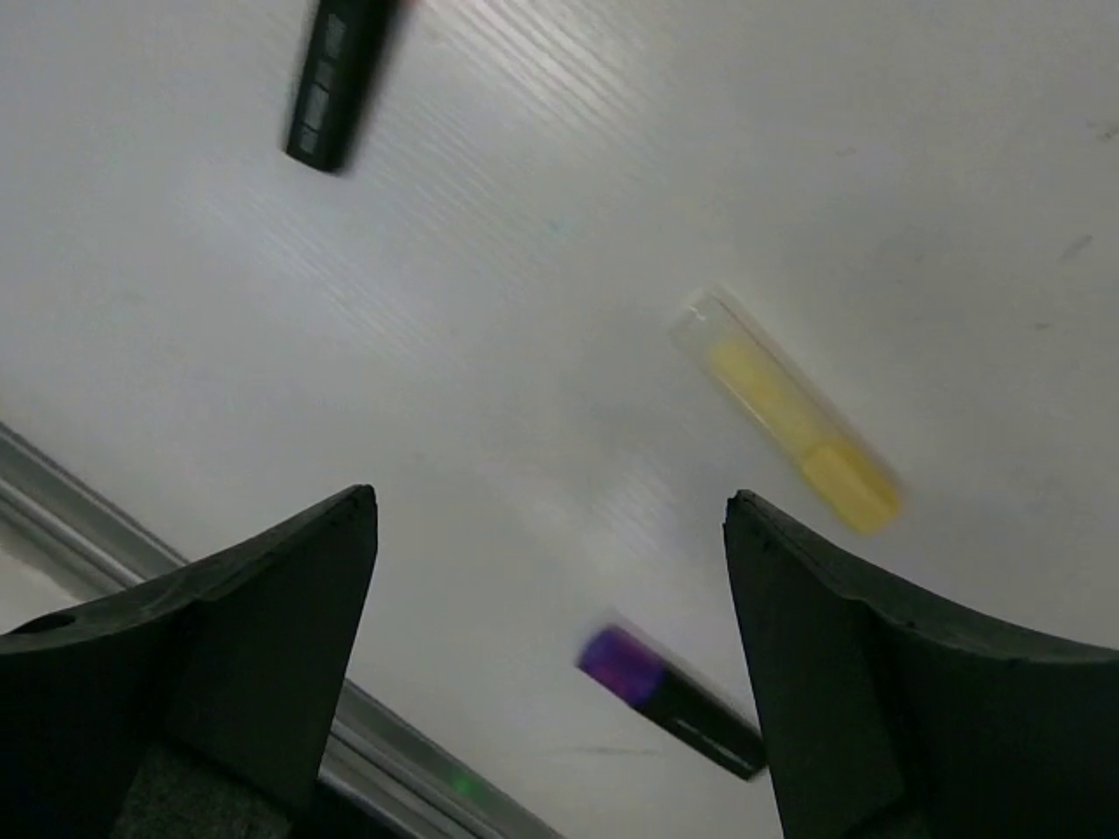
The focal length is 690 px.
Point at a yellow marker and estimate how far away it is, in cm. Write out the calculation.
Pixel: (841, 471)
Edge pixels: (688, 307), (887, 520)
Size in pixels = sqrt((887 - 688)^2 + (520 - 307)^2) = 291 px
Physical size: about 11.3 cm
Distance = focal length * physical size / size in pixels = 690 * 11.3 / 291 = 26.8 cm
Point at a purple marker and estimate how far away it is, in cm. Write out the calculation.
Pixel: (616, 659)
Edge pixels: (660, 726), (693, 682)
Size in pixels = sqrt((693 - 660)^2 + (726 - 682)^2) = 55 px
Physical size: about 2.6 cm
Distance = focal length * physical size / size in pixels = 690 * 2.6 / 55 = 32.6 cm
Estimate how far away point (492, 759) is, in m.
0.369
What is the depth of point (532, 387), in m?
0.286
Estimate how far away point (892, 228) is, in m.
0.242
